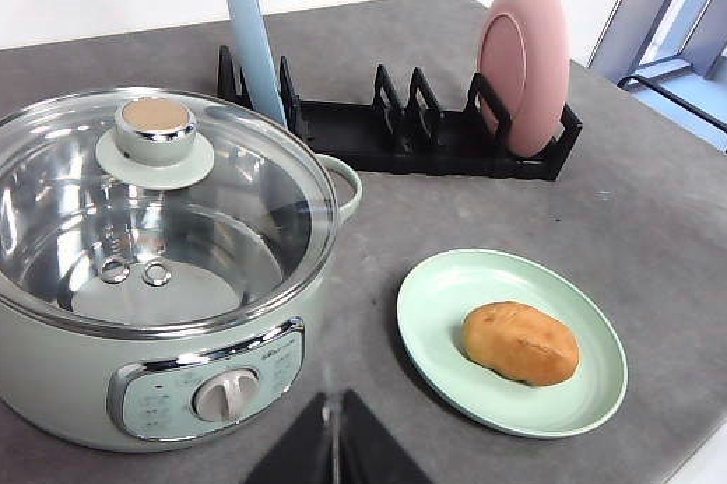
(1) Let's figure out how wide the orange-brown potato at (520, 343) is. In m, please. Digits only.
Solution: 0.063
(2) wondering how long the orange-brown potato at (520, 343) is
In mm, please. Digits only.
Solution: 94
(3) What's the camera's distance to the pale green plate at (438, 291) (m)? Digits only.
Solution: 0.598
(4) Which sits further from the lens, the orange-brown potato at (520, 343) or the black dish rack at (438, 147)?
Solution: black dish rack
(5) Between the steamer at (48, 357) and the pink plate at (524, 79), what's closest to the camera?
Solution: steamer
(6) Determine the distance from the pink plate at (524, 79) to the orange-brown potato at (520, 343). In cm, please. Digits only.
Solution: 30.6
